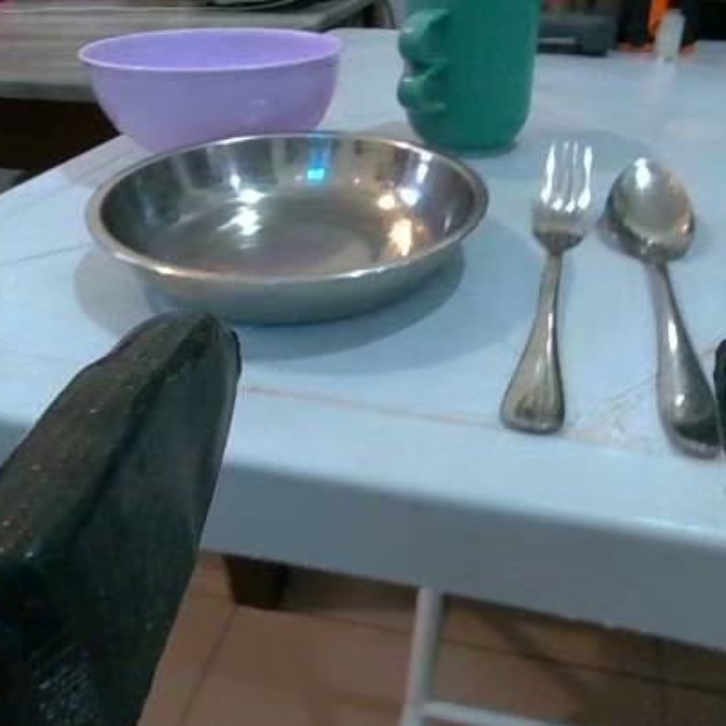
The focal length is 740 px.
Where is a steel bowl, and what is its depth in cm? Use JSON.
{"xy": [310, 227], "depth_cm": 33.0}
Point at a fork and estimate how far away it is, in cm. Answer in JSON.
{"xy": [531, 404], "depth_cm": 22.5}
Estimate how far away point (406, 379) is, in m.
0.240
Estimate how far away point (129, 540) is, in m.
0.067
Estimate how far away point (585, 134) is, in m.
0.486
